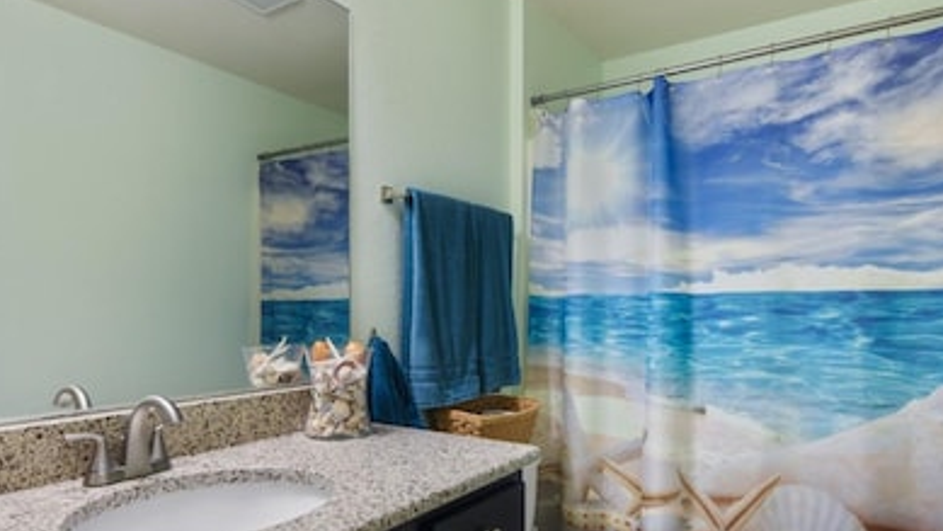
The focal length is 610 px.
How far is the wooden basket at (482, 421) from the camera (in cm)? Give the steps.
Edges: (427, 411), (535, 427)
Physical size ~ 31.0 cm
Size in pixels = sqrt((535 - 427)**2 + (427 - 411)**2) = 109 px
Depth = focal length * physical size / size in pixels = 610 * 31.0 / 109 = 173.5 cm
